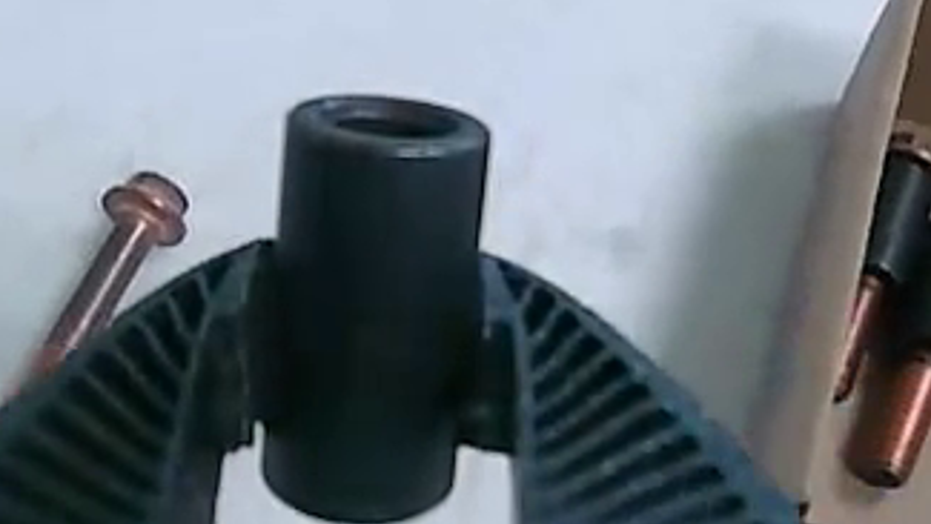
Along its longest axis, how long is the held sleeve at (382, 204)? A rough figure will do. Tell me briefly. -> Around 4 centimetres, longest side.
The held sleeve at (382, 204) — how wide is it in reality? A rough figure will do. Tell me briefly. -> Maybe 2 centimetres.
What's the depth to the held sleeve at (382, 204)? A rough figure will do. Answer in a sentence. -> The held sleeve at (382, 204) sits about 12 centimetres away.
